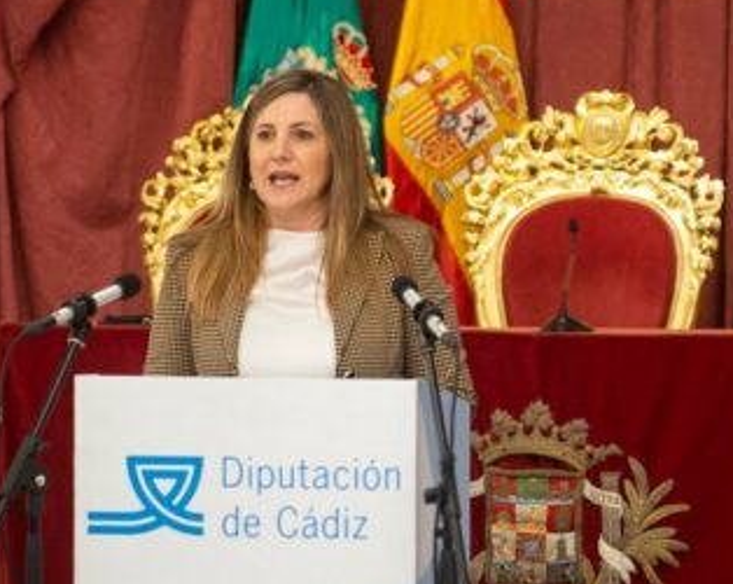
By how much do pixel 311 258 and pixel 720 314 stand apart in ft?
13.4

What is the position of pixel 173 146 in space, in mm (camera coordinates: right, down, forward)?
(-537, -406, 7580)

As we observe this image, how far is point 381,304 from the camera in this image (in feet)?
12.4

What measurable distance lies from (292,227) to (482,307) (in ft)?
11.0

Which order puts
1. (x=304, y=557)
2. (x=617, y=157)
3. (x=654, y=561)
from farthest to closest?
(x=617, y=157)
(x=654, y=561)
(x=304, y=557)

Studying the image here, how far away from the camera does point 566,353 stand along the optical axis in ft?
19.2

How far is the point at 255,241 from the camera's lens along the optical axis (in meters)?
3.87

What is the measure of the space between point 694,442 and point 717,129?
2.26 meters

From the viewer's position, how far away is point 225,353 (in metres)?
3.83

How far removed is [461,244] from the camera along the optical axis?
7669 mm

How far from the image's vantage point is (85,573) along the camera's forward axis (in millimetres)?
3490

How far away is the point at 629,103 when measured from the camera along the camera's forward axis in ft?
24.0

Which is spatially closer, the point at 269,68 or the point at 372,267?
the point at 372,267

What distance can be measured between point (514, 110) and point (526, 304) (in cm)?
82

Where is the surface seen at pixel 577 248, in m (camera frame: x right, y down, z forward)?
(0.56, -0.11, 7.14)

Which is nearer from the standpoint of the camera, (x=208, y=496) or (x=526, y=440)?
(x=208, y=496)

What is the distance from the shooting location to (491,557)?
5.79 meters

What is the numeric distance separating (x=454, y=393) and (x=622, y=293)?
142 inches

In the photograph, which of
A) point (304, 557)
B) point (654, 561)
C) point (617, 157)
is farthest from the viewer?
point (617, 157)

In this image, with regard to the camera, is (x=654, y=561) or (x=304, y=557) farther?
(x=654, y=561)

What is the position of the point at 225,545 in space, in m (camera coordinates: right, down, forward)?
(-0.18, 0.32, 3.44)

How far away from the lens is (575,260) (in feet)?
23.4

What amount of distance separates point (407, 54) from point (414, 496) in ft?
14.8
